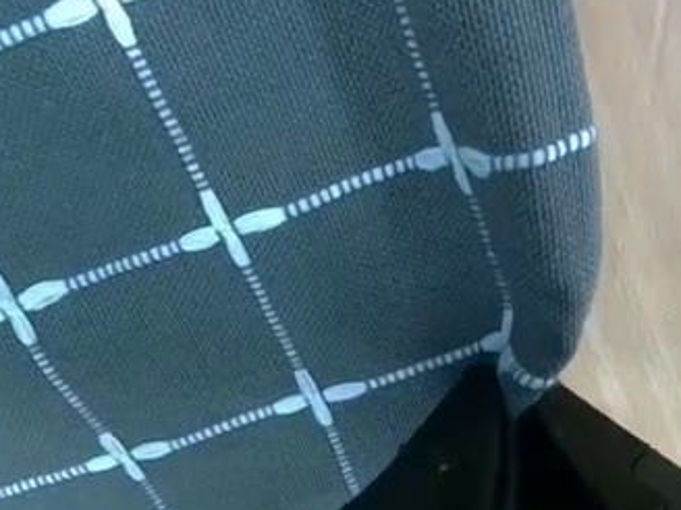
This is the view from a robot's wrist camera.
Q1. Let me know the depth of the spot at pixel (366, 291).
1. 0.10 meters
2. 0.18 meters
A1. 1

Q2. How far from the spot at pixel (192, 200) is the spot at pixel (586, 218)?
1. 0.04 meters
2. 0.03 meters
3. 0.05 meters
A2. 3

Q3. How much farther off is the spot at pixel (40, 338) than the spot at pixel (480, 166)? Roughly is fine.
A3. 0.02 meters.

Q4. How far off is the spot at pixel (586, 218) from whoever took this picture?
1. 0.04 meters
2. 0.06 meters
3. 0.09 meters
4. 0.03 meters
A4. 3

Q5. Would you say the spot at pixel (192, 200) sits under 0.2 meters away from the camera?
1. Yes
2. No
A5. 1

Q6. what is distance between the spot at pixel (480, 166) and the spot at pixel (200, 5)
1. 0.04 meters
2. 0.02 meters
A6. 1

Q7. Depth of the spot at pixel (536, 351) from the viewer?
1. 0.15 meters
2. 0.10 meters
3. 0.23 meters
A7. 2

